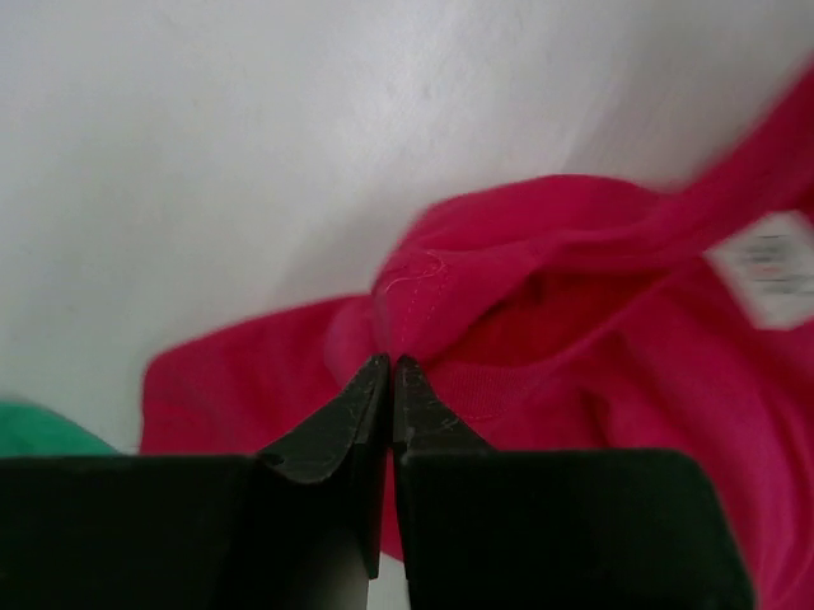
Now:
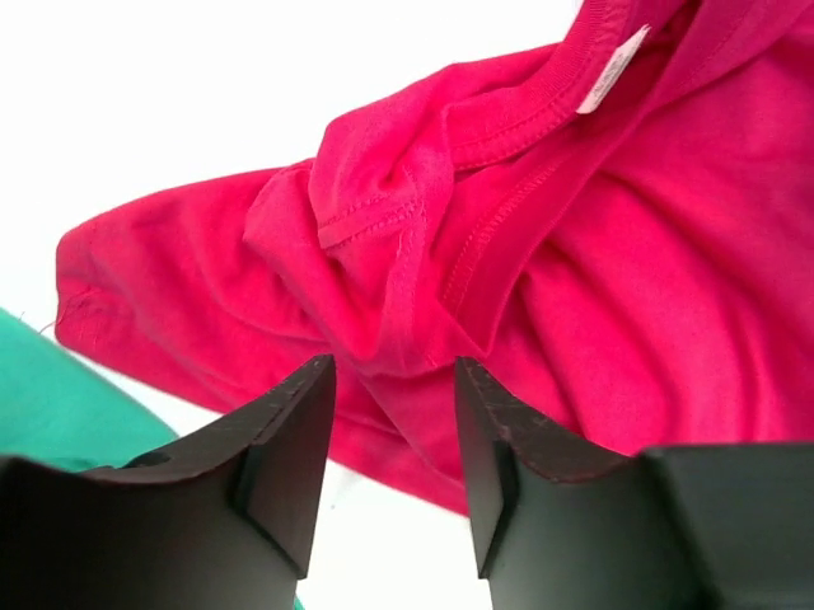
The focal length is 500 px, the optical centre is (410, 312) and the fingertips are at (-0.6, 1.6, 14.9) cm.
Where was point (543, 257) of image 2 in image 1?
[619, 380]
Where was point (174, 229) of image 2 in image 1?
[260, 354]
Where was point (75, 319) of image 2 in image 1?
[157, 439]
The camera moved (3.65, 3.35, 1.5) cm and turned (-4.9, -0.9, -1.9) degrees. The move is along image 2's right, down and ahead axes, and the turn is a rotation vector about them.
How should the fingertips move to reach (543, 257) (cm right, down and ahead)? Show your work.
Same point in image 1: (619, 380)
Lens distortion: small
Without the rotation = (619, 380) rotated by (4.9, 0.9, 1.9) degrees = (625, 344)
Disparity in y = 344 - 257 = 87 px
Pixels from centre = 344 - 312 = 32 px
Depth = (focal length · move down - pixels from centre · move ahead) / disparity = (500 · 3.35 - 32 · 1.5) / 87 = (1675 - 48) / 87 = 1627 / 87 = 18.7 cm
Right of the camera = (x - centre x) · depth / focal length = (543 - 410) · 18.7 / 500 = 5.0 cm
Down from the camera = (y - centre y) · depth / focal length = (257 - 312) · 18.7 / 500 = -2.1 cm
Offset = (right, down, depth) - fingertips = (5.0, -2.1, 18.7) - (-0.6, 1.6, 14.9) = (5.6, -3.7, 3.8) cm
Between the fingers? no
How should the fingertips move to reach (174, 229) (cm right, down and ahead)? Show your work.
Same point in image 1: (260, 354)
Lens distortion: small
Without the rotation = (260, 354) rotated by (4.9, 0.9, 1.9) degrees = (268, 306)
Disparity in x = 268 - 174 = 94 px
Pixels from centre = 268 - 410 = -142 px
Depth = (focal length · move right - pixels from centre · move ahead) / disparity = (500 · 3.65 - (-142) · 1.5) / 94 = (1825 - (-213)) / 94 = 2038 / 94 = 21.7 cm
Right of the camera = (x - centre x) · depth / focal length = (174 - 410) · 21.7 / 500 = -10.2 cm
Down from the camera = (y - centre y) · depth / focal length = (229 - 312) · 21.7 / 500 = -3.6 cm
Offset = (right, down, depth) - fingertips = (-10.2, -3.6, 21.7) - (-0.6, 1.6, 14.9) = (-9.6, -5.2, 6.8) cm
Between the fingers? no
